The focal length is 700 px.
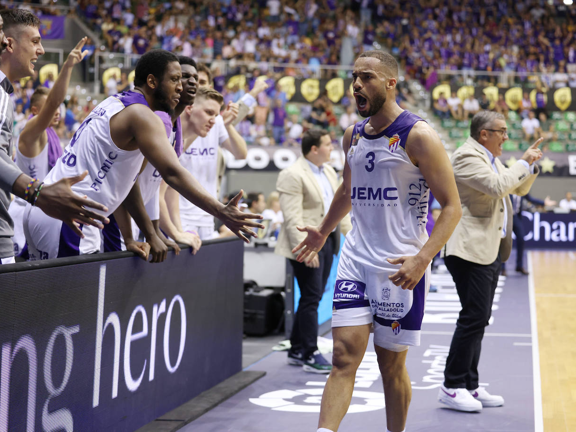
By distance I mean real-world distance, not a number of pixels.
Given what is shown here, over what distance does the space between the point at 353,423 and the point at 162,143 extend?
223 centimetres

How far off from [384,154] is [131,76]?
16.3 meters

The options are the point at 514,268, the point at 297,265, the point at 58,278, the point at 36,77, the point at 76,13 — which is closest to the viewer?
the point at 58,278

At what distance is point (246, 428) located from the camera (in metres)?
4.21

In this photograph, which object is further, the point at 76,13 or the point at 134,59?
the point at 76,13

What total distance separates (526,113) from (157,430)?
65.9 ft

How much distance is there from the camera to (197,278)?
4.64 metres

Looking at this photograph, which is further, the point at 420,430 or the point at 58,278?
the point at 420,430

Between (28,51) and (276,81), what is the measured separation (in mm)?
17925

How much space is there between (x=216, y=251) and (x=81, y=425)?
1943 millimetres

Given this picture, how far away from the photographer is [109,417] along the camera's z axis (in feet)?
11.5

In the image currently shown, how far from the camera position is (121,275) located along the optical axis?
11.8 ft

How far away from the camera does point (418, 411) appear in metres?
4.60

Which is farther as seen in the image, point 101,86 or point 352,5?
point 352,5

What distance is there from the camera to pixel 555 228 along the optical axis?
62.0 feet

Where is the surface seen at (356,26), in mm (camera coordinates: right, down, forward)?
(2624, -7264, 26686)

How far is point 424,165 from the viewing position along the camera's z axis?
3115 millimetres

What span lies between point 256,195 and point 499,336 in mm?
5215

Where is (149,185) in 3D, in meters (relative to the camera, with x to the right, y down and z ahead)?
(-0.78, -0.18, 3.97)

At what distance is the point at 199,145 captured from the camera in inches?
212

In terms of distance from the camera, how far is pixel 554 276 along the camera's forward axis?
12807 millimetres

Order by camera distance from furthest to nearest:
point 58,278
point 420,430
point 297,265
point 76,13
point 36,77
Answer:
point 76,13, point 36,77, point 297,265, point 420,430, point 58,278

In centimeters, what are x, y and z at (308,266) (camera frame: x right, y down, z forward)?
(17, 40, 561)
